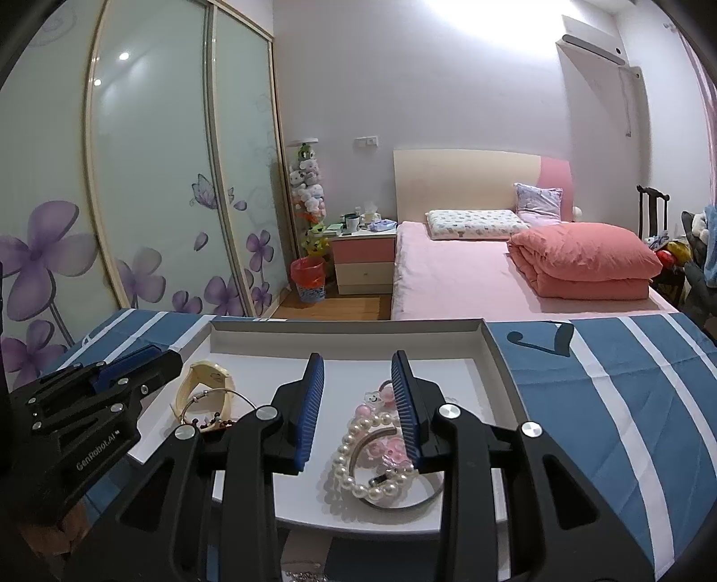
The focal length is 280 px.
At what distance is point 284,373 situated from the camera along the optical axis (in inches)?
10.68

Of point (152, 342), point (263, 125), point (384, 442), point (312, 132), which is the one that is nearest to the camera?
point (384, 442)

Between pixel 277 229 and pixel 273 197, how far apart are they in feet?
0.826

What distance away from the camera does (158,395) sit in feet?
0.696

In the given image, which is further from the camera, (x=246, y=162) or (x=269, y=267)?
(x=269, y=267)

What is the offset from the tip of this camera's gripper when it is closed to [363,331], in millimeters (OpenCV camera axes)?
(4, 7, 162)

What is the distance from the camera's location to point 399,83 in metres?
1.640

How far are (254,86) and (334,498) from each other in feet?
7.243

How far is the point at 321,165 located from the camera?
2012mm

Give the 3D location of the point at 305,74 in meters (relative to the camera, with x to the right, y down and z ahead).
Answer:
(-0.422, -1.733, 1.689)

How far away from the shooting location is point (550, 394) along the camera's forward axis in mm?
198

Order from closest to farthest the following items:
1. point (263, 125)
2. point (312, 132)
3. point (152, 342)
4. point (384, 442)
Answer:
point (384, 442) → point (152, 342) → point (263, 125) → point (312, 132)

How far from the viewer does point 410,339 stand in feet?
0.926

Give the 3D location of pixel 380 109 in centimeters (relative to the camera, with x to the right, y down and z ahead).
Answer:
(16.7, -136.7, 175.6)

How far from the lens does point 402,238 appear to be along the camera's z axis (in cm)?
172.5

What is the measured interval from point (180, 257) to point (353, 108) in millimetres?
1618

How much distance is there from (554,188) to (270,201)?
220.1cm

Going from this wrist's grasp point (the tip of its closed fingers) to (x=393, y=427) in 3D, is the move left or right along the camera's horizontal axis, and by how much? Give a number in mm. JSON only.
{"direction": "right", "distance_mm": 24}

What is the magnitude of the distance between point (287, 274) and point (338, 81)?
1.629 m

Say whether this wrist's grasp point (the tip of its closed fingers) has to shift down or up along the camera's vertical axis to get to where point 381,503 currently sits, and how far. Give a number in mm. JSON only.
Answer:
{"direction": "down", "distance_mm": 98}

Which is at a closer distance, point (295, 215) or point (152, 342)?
point (152, 342)

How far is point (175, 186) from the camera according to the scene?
1.008 m

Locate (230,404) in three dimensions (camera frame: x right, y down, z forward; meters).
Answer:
(-0.114, 0.102, 0.214)

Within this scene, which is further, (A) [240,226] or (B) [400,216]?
(B) [400,216]

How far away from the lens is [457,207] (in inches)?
75.02

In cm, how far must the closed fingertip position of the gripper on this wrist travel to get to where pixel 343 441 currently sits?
8.3

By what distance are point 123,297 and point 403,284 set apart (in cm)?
112.0
